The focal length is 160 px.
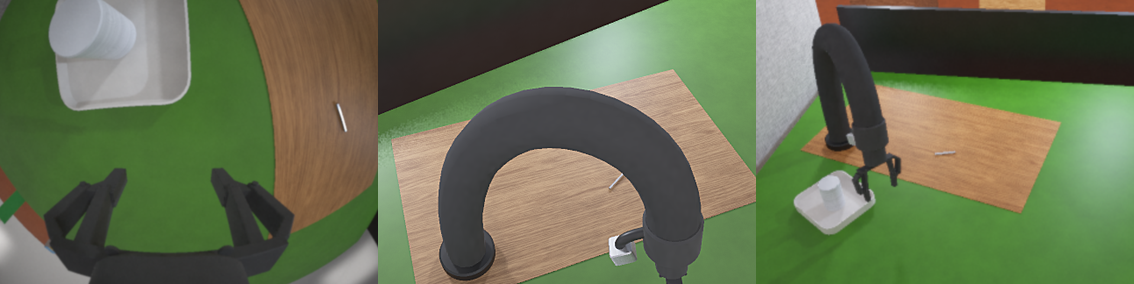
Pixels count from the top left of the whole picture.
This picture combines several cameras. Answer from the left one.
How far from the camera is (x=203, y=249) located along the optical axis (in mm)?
286

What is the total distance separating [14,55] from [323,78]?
455 millimetres

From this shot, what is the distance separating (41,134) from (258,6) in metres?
0.343

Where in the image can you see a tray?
(151,49)

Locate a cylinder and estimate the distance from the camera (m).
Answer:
(90, 29), 0.068 m

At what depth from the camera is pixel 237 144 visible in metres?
0.184

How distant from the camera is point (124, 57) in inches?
5.49

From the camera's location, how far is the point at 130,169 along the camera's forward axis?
0.200m

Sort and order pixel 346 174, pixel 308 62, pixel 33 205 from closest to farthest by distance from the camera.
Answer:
1. pixel 308 62
2. pixel 346 174
3. pixel 33 205

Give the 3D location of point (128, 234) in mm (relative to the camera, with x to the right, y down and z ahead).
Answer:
(-118, 188, 270)

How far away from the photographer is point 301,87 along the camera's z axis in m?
0.152

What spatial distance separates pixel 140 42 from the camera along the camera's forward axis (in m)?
0.134

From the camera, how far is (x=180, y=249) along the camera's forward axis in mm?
287

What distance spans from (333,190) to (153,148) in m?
0.356

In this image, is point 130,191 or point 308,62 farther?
point 130,191

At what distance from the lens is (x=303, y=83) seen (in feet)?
0.492

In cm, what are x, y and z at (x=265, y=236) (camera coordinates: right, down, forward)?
(16.6, 19.3, 27.2)

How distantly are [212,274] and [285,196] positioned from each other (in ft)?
0.830

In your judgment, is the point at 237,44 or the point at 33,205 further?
the point at 33,205
